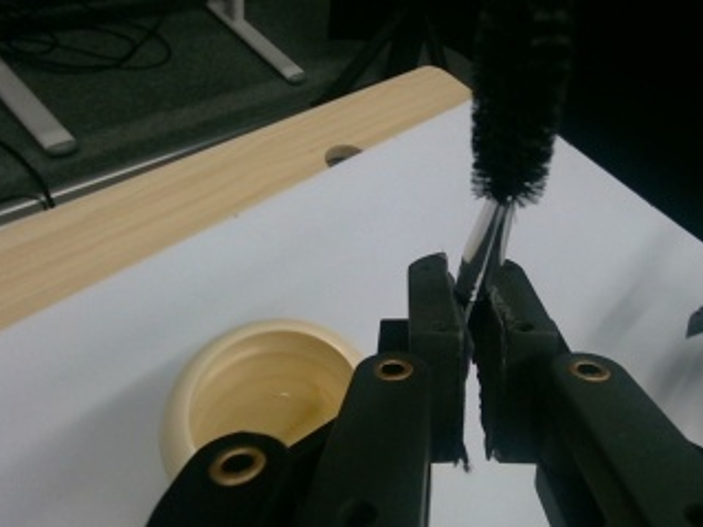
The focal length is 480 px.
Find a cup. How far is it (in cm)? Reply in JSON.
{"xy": [262, 383], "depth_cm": 25.9}
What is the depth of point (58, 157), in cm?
116.5
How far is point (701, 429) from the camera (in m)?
0.40
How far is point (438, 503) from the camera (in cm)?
30.6
